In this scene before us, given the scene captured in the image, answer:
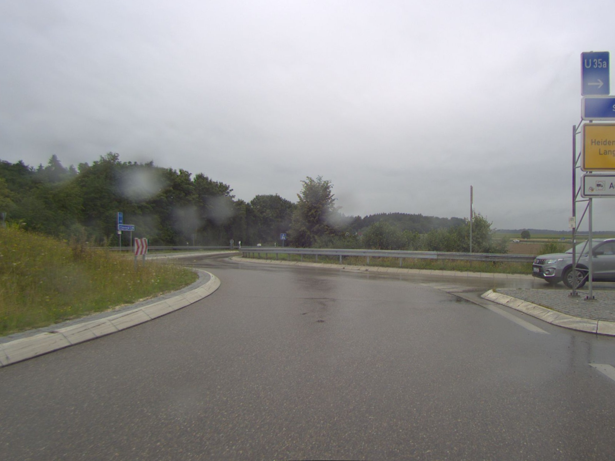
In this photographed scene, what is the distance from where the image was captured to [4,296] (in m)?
6.79

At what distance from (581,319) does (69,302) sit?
30.1 feet

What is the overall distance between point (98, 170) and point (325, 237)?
36968mm

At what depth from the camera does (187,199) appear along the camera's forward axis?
2371 inches

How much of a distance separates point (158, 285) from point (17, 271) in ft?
9.38

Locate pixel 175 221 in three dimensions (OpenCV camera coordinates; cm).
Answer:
(-2202, -151, 6504)

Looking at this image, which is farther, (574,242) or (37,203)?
(37,203)

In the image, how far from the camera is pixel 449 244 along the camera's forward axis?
20.6 meters

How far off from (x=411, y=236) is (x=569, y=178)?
55.3 ft

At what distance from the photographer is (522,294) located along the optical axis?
8289mm

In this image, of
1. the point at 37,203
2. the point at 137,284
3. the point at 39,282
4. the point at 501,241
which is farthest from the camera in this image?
the point at 37,203

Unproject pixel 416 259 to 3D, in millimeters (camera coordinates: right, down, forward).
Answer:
(5354, 1380, 18286)

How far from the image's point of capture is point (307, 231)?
28620mm

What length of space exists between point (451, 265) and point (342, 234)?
1323 cm

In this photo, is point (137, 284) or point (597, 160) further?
point (137, 284)

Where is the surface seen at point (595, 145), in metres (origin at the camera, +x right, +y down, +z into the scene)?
(6.30, -1.79, 7.94)

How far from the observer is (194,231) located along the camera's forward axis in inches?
2378

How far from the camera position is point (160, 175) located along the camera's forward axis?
58.7 m

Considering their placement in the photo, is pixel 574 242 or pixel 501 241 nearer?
pixel 574 242

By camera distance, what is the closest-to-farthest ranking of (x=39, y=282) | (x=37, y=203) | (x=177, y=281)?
(x=39, y=282)
(x=177, y=281)
(x=37, y=203)

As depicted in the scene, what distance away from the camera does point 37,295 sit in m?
7.35

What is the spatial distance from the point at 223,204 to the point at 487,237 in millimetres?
55903

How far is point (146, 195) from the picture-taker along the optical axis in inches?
2097
